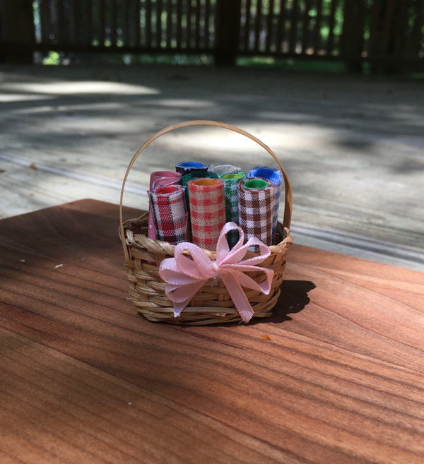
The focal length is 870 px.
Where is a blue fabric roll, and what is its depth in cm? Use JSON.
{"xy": [277, 193], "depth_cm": 20.7}
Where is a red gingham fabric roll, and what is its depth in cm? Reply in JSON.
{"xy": [206, 210], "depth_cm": 19.6}
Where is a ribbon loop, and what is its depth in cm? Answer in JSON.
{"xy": [207, 269], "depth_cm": 18.7}
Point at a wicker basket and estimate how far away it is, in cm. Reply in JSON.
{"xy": [213, 289], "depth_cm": 19.2}
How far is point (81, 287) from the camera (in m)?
0.219
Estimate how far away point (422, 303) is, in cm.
21.5
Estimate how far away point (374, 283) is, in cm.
22.6
